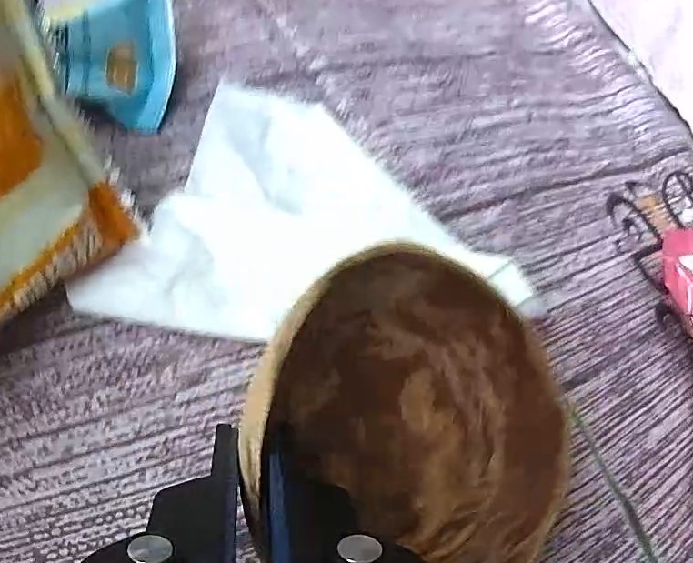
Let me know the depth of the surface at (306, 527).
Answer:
8.4 cm.
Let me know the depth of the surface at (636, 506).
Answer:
17.4 cm.
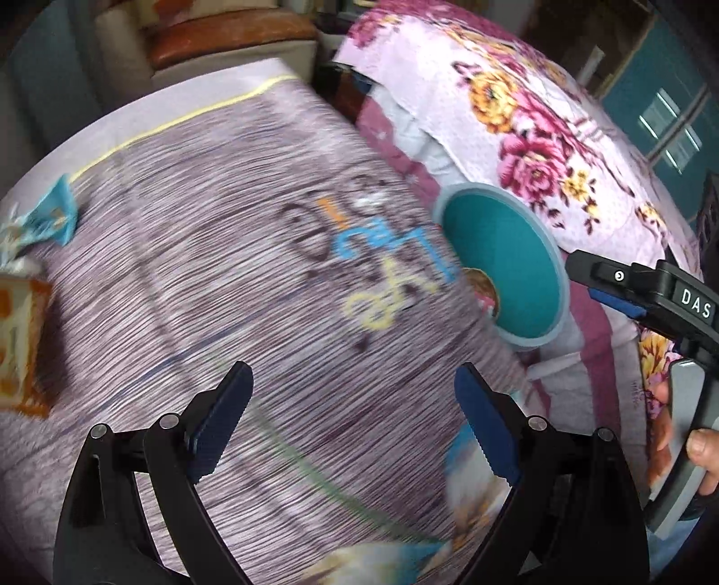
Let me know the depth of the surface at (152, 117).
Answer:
21.4 cm.
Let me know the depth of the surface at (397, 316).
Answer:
18.0 cm.
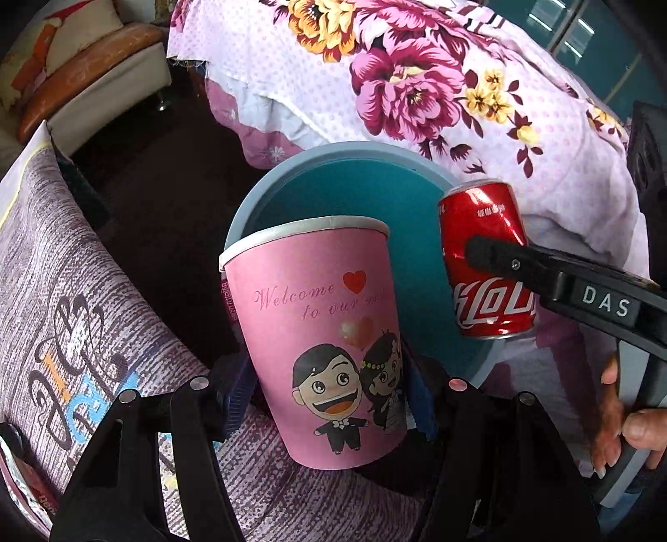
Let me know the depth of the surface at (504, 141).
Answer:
15.6 cm.
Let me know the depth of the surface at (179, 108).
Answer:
81.1 cm.
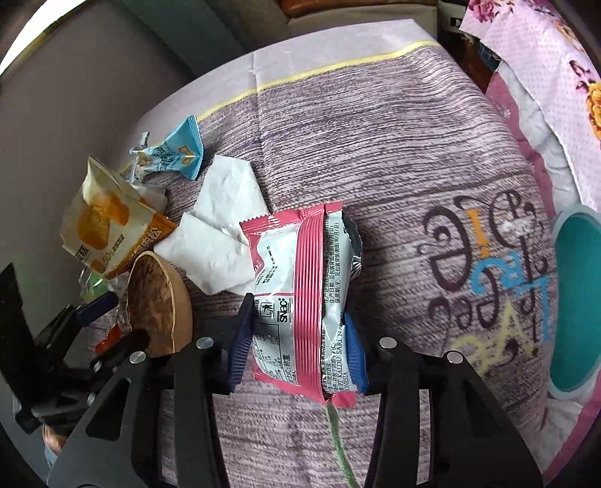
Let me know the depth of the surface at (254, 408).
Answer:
13.2 cm.
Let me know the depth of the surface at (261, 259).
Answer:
12.8 cm.
